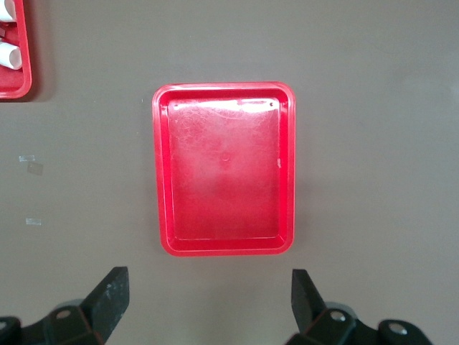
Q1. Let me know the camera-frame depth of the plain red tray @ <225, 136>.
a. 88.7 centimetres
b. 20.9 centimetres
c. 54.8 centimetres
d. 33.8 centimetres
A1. c.

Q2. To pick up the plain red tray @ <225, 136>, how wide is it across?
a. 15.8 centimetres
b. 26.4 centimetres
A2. b.

